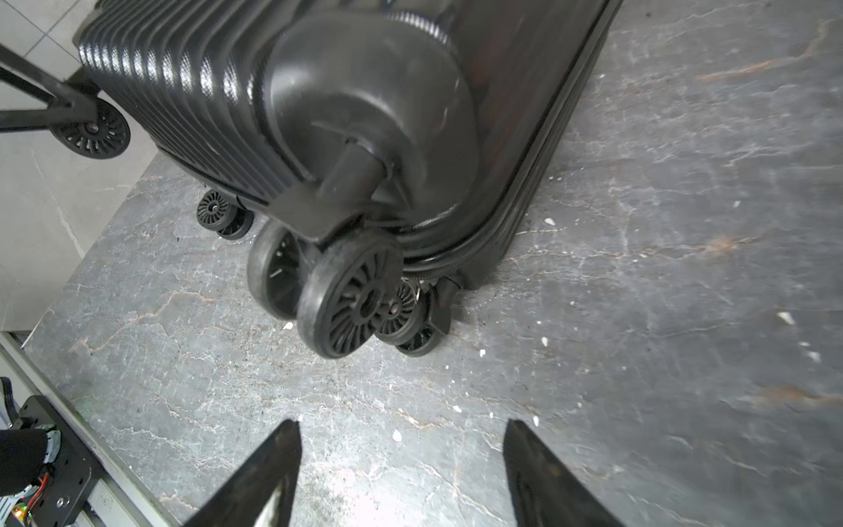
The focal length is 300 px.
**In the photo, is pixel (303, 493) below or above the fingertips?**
Below.

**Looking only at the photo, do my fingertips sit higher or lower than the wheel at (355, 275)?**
Lower.

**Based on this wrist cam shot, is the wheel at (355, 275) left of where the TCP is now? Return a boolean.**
True

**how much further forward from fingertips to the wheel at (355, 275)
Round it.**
About 1 in.

